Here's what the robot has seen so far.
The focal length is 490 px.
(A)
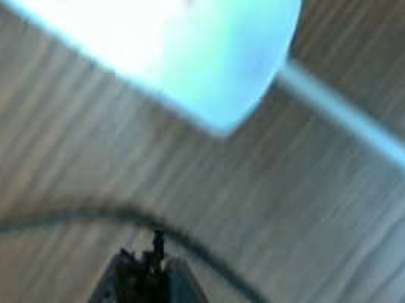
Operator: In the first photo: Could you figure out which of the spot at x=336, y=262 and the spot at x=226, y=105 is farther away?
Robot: spot at x=336, y=262
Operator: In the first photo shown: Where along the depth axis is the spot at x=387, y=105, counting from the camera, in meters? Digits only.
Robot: 0.205
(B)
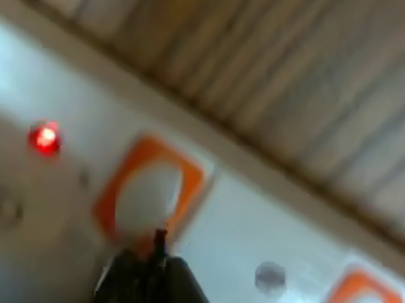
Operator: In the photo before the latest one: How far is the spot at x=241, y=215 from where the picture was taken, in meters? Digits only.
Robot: 0.222
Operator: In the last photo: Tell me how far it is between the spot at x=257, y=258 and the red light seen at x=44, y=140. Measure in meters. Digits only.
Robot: 0.051
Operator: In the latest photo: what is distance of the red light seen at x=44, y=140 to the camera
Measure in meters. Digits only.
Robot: 0.094
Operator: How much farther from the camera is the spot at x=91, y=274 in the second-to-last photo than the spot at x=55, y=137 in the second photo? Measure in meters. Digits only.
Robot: 0.138
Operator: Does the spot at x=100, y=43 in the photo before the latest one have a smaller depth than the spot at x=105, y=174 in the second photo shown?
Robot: no
